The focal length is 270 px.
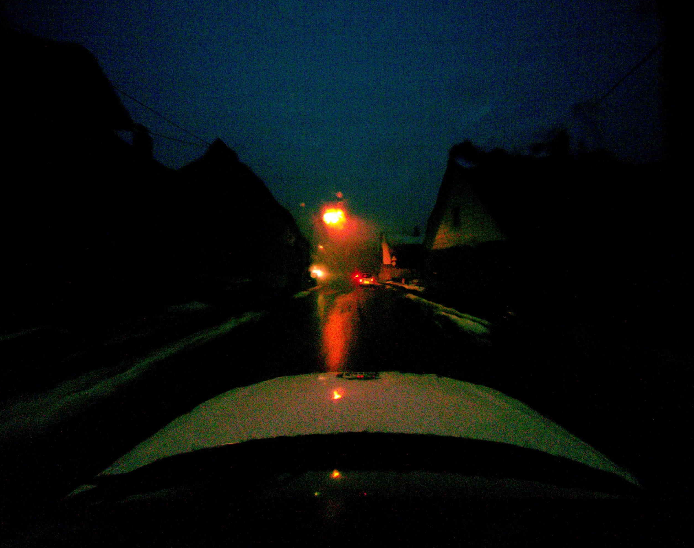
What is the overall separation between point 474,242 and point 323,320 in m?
7.57

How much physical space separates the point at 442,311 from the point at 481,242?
144 inches

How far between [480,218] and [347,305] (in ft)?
22.4

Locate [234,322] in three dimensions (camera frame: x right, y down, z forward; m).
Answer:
(-3.22, 1.37, 7.77)

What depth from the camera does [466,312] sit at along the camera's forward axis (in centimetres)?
918

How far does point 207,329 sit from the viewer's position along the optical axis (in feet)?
21.4

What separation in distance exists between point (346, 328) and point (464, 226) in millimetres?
8321

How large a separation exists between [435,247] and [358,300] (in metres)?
5.35

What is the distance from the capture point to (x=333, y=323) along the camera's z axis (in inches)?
306

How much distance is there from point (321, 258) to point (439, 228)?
30.5 metres

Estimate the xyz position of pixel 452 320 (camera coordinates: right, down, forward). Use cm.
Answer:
(329, 143, 829)

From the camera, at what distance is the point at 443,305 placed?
11.3 m

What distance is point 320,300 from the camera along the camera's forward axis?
43605 millimetres

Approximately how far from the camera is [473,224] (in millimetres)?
11543

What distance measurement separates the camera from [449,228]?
13523 millimetres

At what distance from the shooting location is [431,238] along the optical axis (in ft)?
51.6

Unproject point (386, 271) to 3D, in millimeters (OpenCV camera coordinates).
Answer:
(5305, -302, 36097)

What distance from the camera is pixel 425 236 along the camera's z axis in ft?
52.6
